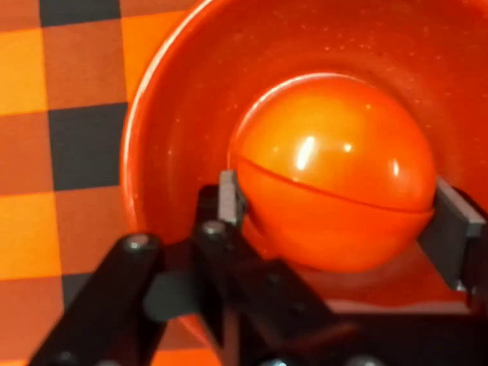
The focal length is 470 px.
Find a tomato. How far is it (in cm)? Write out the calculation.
Position in the image: (337, 171)
Endpoints: (252, 211), (422, 132)
Apparent size = √((422 - 252)² + (211 - 132)²) = 187 px
True size ≈ 6.0 cm
Distance from the camera = focal length · true size / apparent size = 470 · 6.0 / 187 = 15.1 cm
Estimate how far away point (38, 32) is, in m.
0.235
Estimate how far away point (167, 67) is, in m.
0.176
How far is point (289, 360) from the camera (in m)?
0.080
